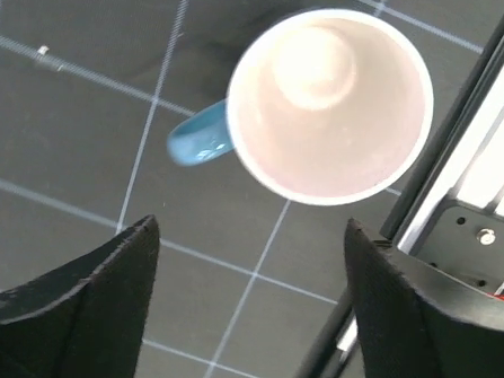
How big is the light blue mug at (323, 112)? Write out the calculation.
Actual size ≈ 8.1 cm
Opposite edges: (260, 182), (398, 31)
Size in the image = √((398 - 260)² + (182 - 31)²) = 205 px
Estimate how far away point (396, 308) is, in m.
0.096
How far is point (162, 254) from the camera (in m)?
0.340
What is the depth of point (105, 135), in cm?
30.4
